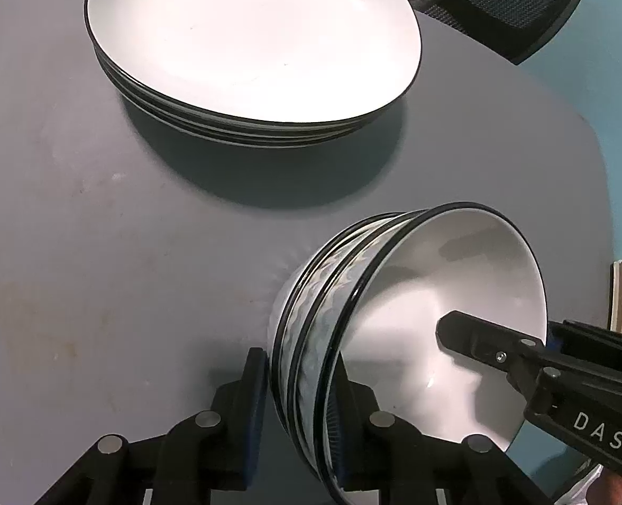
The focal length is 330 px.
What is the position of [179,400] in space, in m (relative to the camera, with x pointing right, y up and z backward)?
(-0.064, -0.071, -0.137)

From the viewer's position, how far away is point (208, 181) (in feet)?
0.479

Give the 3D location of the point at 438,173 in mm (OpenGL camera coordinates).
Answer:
(82, 51, -194)

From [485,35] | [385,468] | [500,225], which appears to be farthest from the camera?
[485,35]

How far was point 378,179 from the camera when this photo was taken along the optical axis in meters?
0.178

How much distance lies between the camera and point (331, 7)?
0.467ft

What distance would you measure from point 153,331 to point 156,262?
0.107 feet

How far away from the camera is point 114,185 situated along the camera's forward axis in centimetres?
13.0

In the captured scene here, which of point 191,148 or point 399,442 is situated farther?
point 191,148

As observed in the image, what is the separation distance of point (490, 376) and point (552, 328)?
0.153ft

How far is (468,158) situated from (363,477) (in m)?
0.213

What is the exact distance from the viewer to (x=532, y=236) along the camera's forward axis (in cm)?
23.2

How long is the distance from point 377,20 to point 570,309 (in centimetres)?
32.3

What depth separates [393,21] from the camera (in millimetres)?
132

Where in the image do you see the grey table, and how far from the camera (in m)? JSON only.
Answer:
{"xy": [56, 235], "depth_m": 0.119}

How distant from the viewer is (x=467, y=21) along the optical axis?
0.998 feet

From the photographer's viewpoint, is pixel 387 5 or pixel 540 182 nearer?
pixel 387 5

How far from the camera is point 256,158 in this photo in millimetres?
154
